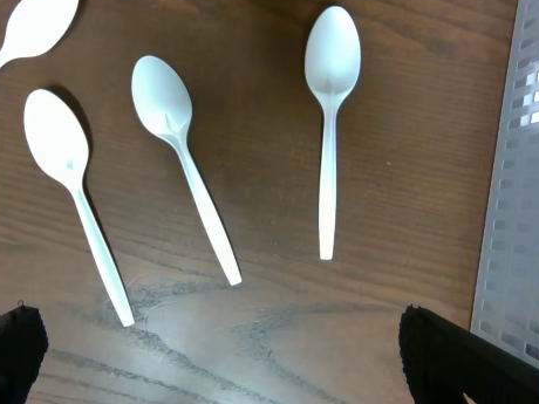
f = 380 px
[request] What's the left-right and up-down distance between where the gripper is pointing and the white plastic spoon at (x=333, y=48), in inches?
[reply] 3 inches right / 2 inches up
[request] Given the gripper's current pointing direction, how far ahead of the fingertips is the white handle at (x=99, y=246), in inches?
[reply] 6 inches
[request] Check whether the white utensil at (x=158, y=88) sits less than 13 inches away from the jaw tips. True or false?
[reply] True
[request] The white plastic spoon at (x=333, y=48): still ahead of the fingertips after they advance 10 inches in the direction they face? True or false?
[reply] False
[request] how much left or right till im lined up with the white handle at (x=99, y=246)
Use inches.
[reply] 3 inches left
